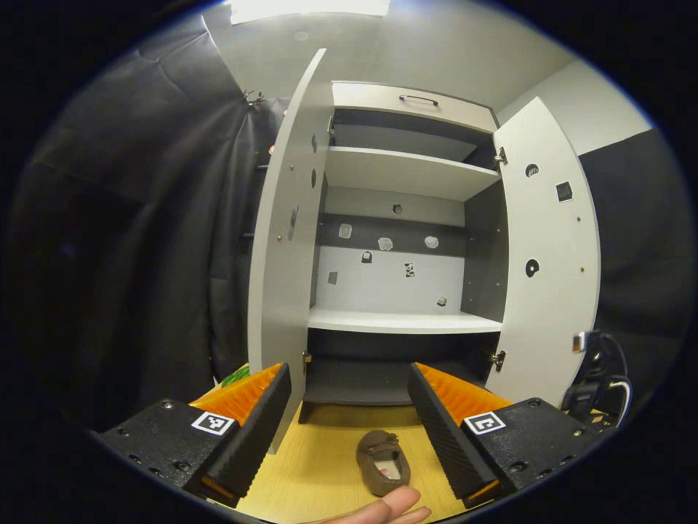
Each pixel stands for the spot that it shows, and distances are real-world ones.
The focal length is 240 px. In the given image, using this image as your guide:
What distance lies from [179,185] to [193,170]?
0.092 meters

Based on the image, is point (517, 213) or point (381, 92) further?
point (381, 92)

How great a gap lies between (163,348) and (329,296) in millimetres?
583

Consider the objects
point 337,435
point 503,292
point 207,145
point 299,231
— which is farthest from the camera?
point 207,145

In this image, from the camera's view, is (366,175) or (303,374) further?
(366,175)

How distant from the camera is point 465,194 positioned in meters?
0.697

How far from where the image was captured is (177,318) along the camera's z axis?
56.5 centimetres

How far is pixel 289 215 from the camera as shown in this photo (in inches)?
11.12

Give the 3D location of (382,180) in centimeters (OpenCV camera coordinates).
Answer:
(10.4, -29.3, 68.5)

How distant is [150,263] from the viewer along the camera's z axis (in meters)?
0.467

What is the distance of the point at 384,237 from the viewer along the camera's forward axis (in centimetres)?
75.0

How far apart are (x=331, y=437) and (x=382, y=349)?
368mm

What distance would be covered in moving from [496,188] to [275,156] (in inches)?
24.23

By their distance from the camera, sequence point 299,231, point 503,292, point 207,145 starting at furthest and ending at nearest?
point 207,145
point 503,292
point 299,231

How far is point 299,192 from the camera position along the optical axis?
1.032 feet

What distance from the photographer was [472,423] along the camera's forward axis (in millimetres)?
60

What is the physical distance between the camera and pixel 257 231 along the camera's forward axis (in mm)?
212

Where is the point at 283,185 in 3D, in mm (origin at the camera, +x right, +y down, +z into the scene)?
(-74, -98, 244)

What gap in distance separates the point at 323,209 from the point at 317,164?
0.276 m

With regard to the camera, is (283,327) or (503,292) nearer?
(283,327)

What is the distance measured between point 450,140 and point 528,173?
1.079 ft

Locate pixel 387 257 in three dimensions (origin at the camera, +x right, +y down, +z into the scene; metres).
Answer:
(0.127, -0.015, 0.748)

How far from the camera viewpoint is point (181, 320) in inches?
22.85
